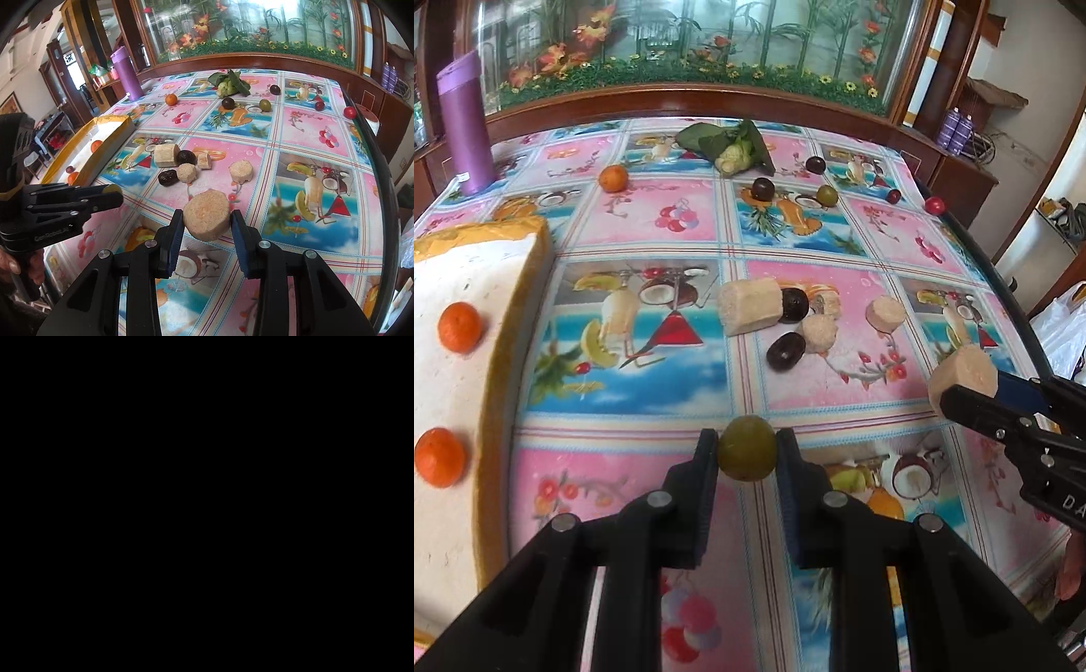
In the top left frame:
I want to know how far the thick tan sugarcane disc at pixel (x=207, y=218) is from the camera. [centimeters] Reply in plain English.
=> Measured from the camera, the thick tan sugarcane disc at pixel (x=207, y=218) is 10.5 cm away.
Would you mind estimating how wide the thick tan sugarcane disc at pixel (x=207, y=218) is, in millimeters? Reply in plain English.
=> To fit around the thick tan sugarcane disc at pixel (x=207, y=218), the fingers should spread 34 mm.
